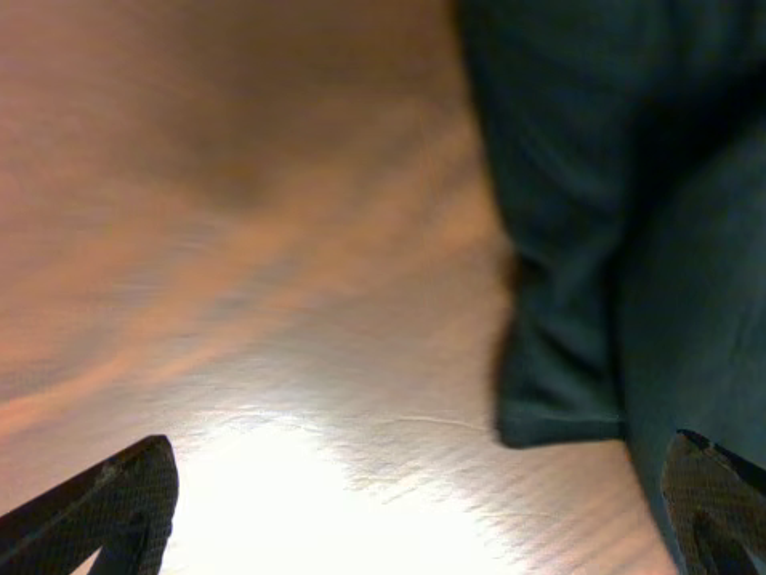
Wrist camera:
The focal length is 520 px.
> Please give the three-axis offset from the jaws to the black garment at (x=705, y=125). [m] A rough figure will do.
0.11 to the right, 0.05 up and 0.13 forward
